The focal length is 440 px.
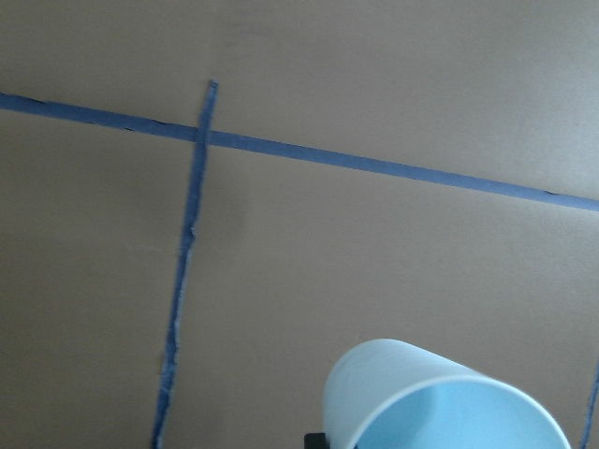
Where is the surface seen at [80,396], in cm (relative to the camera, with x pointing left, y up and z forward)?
(14.7, -11.4, 29.2)

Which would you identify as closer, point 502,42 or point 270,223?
point 270,223

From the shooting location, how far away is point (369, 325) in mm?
348

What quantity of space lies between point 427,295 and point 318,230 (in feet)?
0.36

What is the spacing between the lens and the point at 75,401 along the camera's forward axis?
0.956 feet

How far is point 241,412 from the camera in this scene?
0.33 meters

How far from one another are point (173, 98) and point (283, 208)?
0.346ft

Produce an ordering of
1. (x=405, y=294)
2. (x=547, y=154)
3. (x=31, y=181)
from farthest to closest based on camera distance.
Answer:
(x=547, y=154)
(x=405, y=294)
(x=31, y=181)

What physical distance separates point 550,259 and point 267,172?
270 millimetres

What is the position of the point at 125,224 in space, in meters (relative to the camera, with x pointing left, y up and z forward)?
(0.116, 0.001, 0.290)

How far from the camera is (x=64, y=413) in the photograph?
290mm

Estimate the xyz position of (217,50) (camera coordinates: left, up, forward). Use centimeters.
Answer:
(5.6, 12.0, 29.5)

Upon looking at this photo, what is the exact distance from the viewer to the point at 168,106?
29.0 centimetres

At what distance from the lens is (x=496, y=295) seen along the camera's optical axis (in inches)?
14.94

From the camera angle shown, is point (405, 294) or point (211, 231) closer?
point (211, 231)

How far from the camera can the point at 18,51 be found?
26.4 cm

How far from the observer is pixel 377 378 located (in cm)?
20.7

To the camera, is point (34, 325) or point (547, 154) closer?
point (34, 325)

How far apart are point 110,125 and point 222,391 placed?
0.20 metres

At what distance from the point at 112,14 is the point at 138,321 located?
0.660 feet

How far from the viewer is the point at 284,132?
1.027ft

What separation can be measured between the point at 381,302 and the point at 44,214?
0.815 feet

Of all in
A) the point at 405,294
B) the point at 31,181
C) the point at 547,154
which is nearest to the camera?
the point at 31,181
